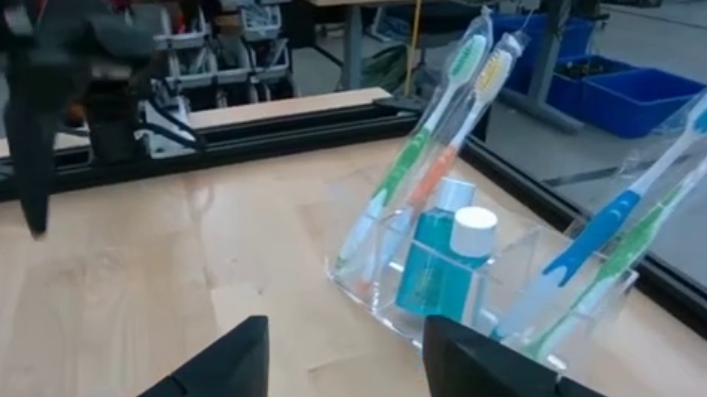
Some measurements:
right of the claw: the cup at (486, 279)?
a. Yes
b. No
a
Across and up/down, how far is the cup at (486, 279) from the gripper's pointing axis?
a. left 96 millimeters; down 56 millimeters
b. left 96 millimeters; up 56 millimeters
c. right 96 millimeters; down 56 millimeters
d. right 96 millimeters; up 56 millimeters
c
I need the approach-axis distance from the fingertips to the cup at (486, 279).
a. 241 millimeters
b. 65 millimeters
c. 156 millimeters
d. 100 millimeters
c
